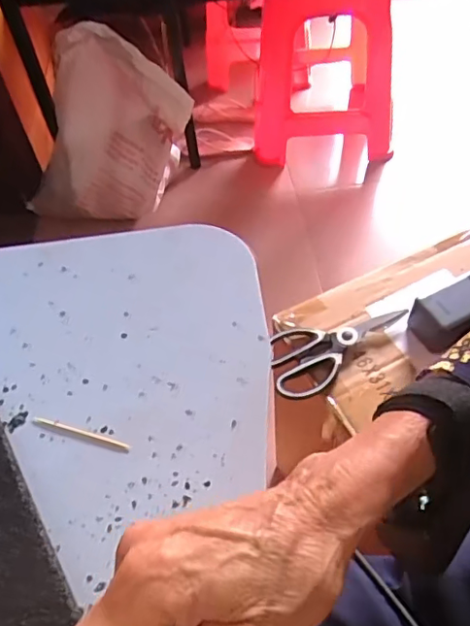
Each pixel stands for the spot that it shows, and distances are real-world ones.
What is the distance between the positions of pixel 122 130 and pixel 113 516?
119.8cm

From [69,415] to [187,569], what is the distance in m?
0.155

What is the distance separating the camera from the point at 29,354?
360mm

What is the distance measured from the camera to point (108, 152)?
4.554ft

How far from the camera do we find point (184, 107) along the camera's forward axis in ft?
4.099

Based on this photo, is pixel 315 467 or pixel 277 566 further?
pixel 315 467

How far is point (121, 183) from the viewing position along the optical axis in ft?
4.678

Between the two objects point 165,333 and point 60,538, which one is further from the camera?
point 165,333

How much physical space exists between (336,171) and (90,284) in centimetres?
152.0

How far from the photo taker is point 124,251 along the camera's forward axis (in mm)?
408

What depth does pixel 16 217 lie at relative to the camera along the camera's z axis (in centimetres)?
151.5

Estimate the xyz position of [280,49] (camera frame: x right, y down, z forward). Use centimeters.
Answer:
(12.2, -71.4, 146.3)

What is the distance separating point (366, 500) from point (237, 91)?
1.956 metres

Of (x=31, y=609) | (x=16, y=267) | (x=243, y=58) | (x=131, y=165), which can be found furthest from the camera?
(x=243, y=58)

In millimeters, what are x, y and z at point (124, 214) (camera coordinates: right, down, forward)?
(-291, -262, 1474)

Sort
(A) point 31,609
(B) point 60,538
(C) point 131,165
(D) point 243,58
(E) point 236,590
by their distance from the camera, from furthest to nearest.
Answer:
(D) point 243,58
(C) point 131,165
(B) point 60,538
(A) point 31,609
(E) point 236,590

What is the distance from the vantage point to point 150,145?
1345 millimetres

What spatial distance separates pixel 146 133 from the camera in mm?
1325

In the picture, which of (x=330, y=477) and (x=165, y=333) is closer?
(x=330, y=477)

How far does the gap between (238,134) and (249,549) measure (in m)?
1.748

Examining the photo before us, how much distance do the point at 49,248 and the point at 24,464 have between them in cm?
16.3

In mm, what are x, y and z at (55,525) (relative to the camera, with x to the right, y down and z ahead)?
(-93, 110, 298)

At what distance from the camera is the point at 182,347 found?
0.353 m
